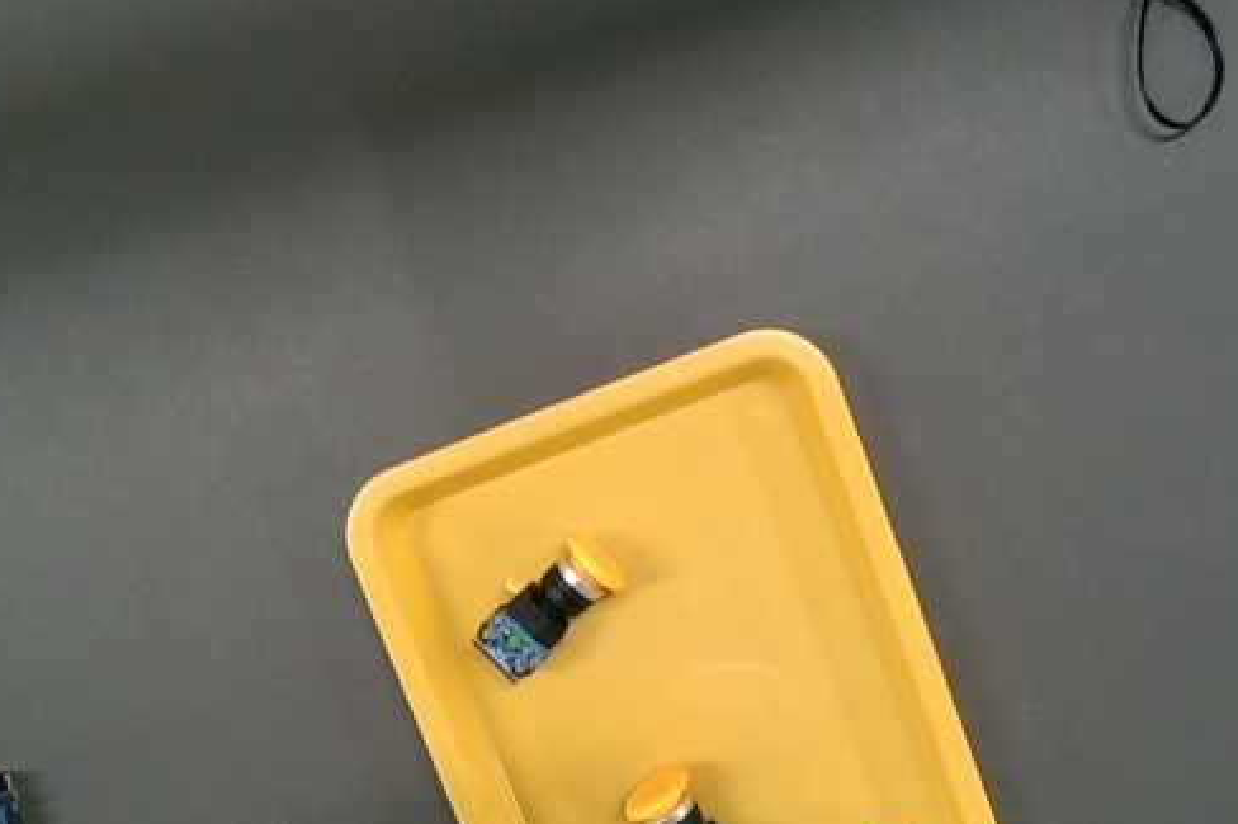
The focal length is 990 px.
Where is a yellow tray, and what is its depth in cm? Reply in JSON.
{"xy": [759, 657], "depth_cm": 53.4}
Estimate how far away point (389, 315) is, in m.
0.53
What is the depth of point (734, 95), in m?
0.51
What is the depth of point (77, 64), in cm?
52.5
